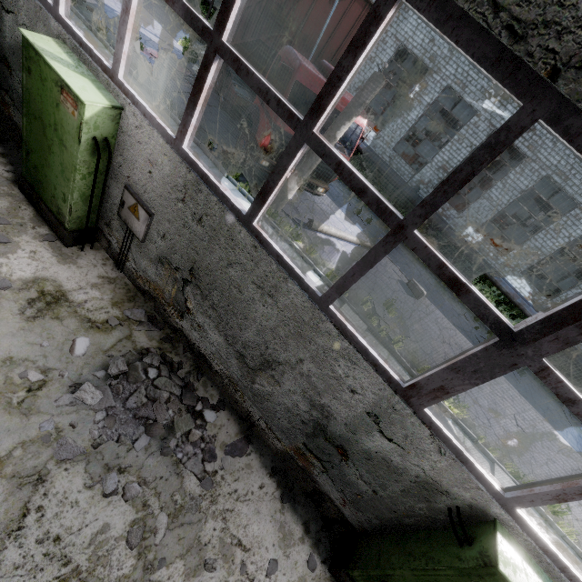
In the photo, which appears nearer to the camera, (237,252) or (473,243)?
(237,252)

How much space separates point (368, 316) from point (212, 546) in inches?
270

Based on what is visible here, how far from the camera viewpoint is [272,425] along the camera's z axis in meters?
4.47

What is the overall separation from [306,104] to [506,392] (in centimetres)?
1340

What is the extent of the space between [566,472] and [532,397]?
318cm

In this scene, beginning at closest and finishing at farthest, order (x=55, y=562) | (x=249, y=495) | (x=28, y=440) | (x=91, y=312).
(x=55, y=562) < (x=28, y=440) < (x=249, y=495) < (x=91, y=312)

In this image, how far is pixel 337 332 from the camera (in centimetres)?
328

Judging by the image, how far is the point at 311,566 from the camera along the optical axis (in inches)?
159

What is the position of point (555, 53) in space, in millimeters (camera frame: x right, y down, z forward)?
(1613, -1452, 1776)

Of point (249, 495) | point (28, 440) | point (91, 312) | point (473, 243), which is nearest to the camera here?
point (28, 440)

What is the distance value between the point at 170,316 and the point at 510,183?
24.4 meters

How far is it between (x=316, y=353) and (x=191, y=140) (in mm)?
3031

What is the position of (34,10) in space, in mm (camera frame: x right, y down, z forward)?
(-3542, -3868, 4012)

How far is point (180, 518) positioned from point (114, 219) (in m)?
4.41

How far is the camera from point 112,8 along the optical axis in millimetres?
12719

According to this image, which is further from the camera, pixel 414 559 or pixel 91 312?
pixel 91 312

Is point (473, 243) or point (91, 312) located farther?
point (473, 243)

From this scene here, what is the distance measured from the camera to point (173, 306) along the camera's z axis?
4738 mm

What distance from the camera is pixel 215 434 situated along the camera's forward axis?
439cm

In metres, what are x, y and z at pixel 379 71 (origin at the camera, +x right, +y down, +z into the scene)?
(2.12, -5.25, 6.96)

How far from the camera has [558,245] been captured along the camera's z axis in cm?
2006

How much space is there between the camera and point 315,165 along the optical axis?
850 cm

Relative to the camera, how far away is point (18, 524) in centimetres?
287
